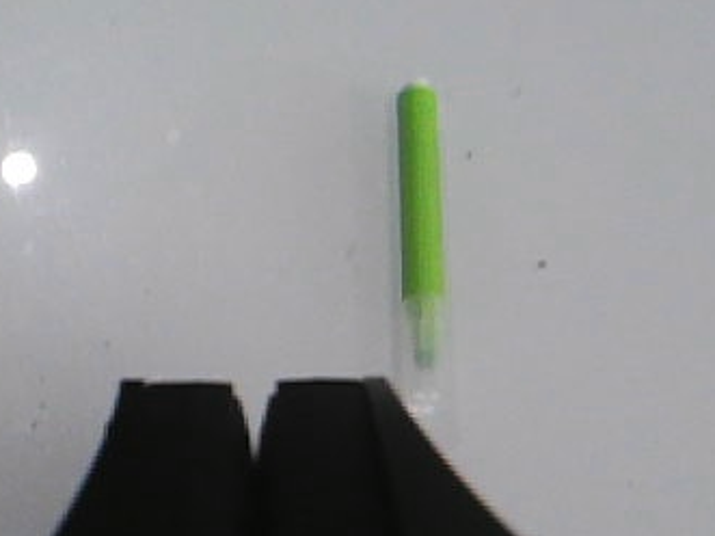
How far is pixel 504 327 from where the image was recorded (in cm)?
39.1

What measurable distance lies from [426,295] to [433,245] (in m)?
0.019

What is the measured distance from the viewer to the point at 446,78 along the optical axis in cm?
43.8

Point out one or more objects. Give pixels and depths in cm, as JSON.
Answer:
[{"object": "lime green marker", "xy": [420, 217], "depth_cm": 39.8}]

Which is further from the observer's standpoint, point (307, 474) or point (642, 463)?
point (642, 463)

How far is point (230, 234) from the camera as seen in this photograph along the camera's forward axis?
396 millimetres

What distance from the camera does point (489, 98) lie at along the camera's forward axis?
0.436 metres

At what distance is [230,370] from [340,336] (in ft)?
0.135

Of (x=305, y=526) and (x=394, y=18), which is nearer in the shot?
(x=305, y=526)

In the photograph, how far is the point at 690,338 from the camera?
15.62 inches

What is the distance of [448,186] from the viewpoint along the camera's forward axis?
1.361 feet

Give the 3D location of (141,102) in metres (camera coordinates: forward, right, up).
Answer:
(0.417, -0.086, 0.066)

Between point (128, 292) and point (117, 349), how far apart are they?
0.022 meters

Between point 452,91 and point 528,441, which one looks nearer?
point 528,441

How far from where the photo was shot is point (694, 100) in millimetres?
445

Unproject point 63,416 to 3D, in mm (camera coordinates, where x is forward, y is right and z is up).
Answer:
(359, -100, -50)

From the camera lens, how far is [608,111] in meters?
0.439

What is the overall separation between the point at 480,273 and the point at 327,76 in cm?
10.3
